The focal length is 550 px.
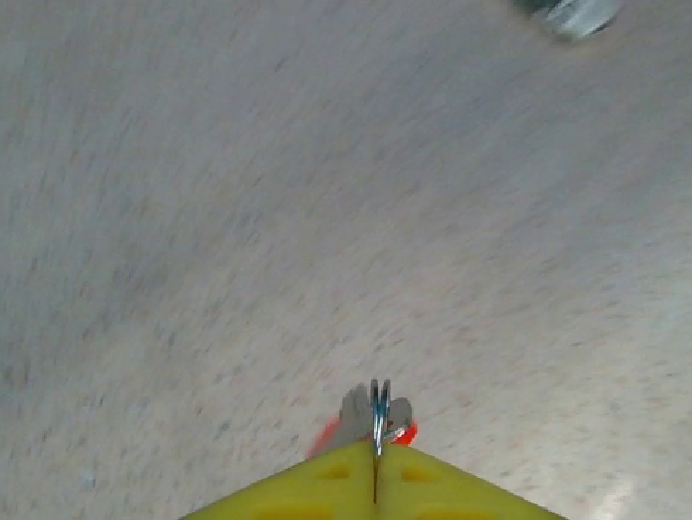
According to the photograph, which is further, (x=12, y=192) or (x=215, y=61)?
(x=215, y=61)

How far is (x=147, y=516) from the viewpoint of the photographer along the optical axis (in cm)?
28.1

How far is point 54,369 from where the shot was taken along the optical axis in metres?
0.300

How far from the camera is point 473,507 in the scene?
0.225 feet

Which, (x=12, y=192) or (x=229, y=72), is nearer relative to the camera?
(x=12, y=192)

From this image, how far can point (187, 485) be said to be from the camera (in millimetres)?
288

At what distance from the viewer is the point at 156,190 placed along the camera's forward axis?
343 millimetres

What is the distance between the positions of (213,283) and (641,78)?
1.180ft

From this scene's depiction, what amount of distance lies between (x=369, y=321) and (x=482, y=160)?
14.2 centimetres

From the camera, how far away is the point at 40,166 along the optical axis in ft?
1.114

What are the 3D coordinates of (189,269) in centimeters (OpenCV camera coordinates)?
(-9.2, 0.6, 32.9)

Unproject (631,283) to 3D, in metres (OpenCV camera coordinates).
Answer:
(0.192, 0.016, 0.359)

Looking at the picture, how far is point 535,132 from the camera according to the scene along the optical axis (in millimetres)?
393

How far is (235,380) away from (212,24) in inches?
9.77

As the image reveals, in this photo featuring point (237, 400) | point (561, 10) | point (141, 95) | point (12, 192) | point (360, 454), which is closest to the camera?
point (360, 454)

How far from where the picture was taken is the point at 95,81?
0.364 m

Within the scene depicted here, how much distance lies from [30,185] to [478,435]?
11.95 inches
